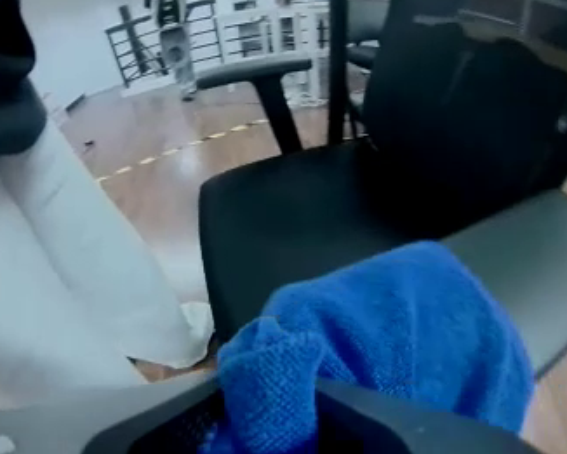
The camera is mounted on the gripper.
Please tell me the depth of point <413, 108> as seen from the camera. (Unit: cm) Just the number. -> 46.4
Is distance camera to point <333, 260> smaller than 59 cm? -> yes
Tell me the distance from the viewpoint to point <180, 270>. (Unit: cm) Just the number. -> 99.4
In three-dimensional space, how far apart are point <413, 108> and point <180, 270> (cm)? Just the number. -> 94.0
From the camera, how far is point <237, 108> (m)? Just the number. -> 2.125
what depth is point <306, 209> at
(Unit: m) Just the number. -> 0.496
